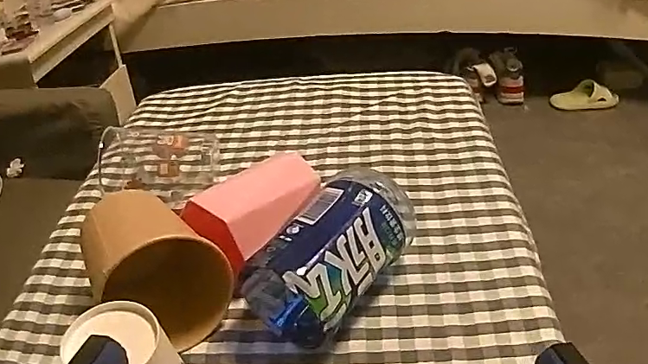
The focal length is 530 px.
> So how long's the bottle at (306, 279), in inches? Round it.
Approximately 5in.
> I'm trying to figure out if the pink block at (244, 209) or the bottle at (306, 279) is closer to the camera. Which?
The bottle is closer to the camera.
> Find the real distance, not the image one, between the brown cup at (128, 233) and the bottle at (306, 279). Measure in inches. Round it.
approx 4in
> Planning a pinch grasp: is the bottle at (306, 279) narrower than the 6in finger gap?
Yes.
